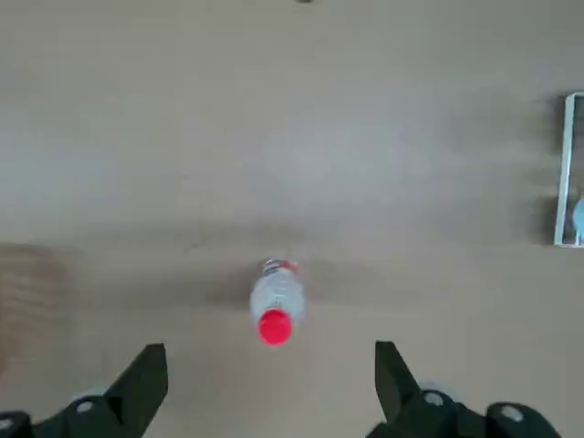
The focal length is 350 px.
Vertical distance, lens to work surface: 21 inches
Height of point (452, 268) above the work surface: 0 inches
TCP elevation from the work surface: 15 inches
